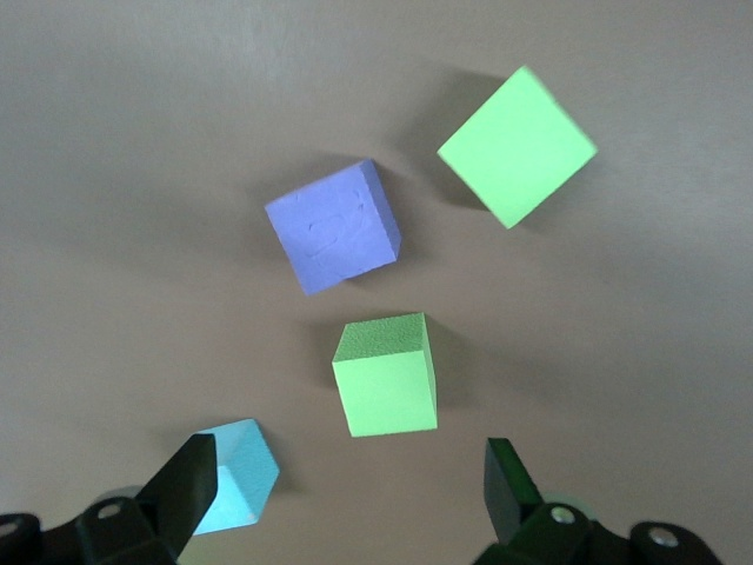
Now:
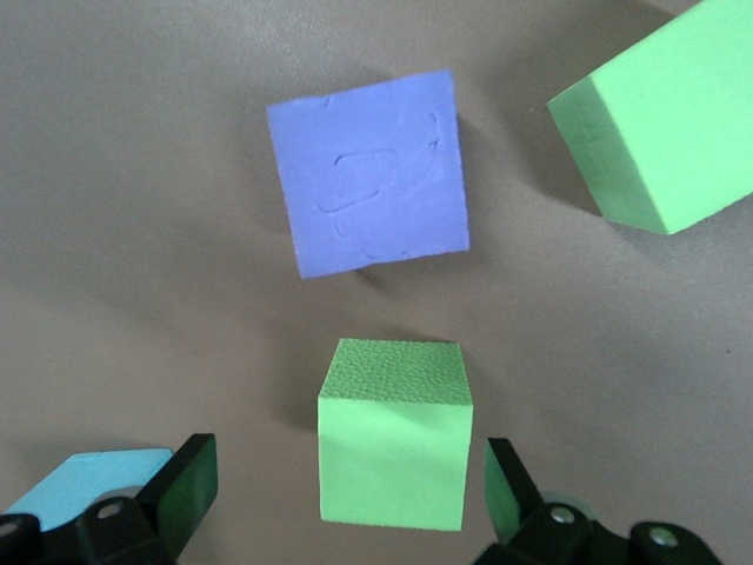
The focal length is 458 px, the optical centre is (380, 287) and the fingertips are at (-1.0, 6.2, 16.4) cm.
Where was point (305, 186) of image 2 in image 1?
[296, 244]
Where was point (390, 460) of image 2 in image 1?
[384, 392]
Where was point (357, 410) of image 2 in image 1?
[356, 365]
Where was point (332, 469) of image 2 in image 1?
[350, 403]
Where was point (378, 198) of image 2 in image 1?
[337, 242]
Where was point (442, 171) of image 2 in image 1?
[370, 220]
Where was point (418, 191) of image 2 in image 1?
[359, 234]
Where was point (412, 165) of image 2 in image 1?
[352, 221]
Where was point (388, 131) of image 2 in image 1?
[334, 205]
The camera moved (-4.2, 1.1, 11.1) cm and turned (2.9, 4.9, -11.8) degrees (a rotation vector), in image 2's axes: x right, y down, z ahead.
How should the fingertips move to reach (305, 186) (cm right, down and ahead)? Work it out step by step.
Match in image 1: (296, 244)
Lens distortion: small
With the camera's turn undone = (296, 244) rotated by (-2.9, -4.9, 11.8) degrees = (264, 246)
Parallax in y = 246 - 186 = 60 px
Pixels from centre = 246 - 287 = -41 px
Depth = (focal length × move down - pixels from centre × move ahead) / parallax = (458 × 1.1 - (-41) × 11.1) / 60 = (503.8 - (-455.1)) / 60 = 958.9 / 60 = 16.0 cm
Right of the camera = (x - centre x) × depth / focal length = (305 - 380) × 16.0 / 458 = -2.6 cm
Down from the camera = (y - centre y) × depth / focal length = (186 - 287) × 16.0 / 458 = -3.5 cm
Offset = (right, down, depth) - fingertips = (-2.6, -3.5, 16.0) - (-1.0, 6.2, 16.4) = (-1.6, -9.7, -0.4) cm
Is that point where the fingertips would close? no
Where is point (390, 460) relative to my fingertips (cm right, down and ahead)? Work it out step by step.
Match in image 1: (384, 392)
Lens distortion: small
With the camera's turn undone = (384, 392) rotated by (-2.9, -4.9, 11.8) degrees = (320, 412)
Parallax in x = 320 - 390 = -70 px
Pixels from centre = 320 - 380 = -60 px
Depth = (focal length × move right - pixels from centre × move ahead) / parallax = (458 × (-4.2) - (-60) × 11.1) / (-70) = (-1923.6 - (-666)) / (-70) = -1257.6 / (-70) = 18.0 cm
Right of the camera = (x - centre x) × depth / focal length = (390 - 380) × 18.0 / 458 = 0.4 cm
Down from the camera = (y - centre y) × depth / focal length = (460 - 287) × 18.0 / 458 = 6.8 cm
Offset = (right, down, depth) - fingertips = (0.4, 6.8, 18.0) - (-1.0, 6.2, 16.4) = (1.4, 0.6, 1.6) cm
Is that point where the fingertips would close? maybe
